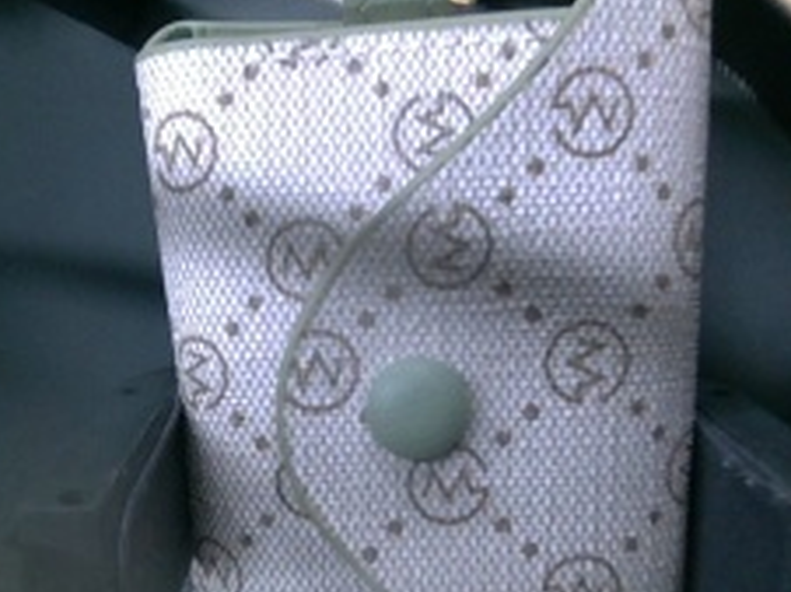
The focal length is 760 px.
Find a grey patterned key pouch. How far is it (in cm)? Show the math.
Pixel: (428, 173)
Opposite edges: (180, 374), (694, 374)
Size in pixels = 694 − 180 = 514 px
Real size ≈ 5.4 cm
Distance from the camera = focal length × real size ÷ size in pixels = 760 × 5.4 ÷ 514 = 8.0 cm
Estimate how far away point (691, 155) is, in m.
0.073
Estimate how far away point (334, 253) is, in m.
0.076
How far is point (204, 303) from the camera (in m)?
0.080
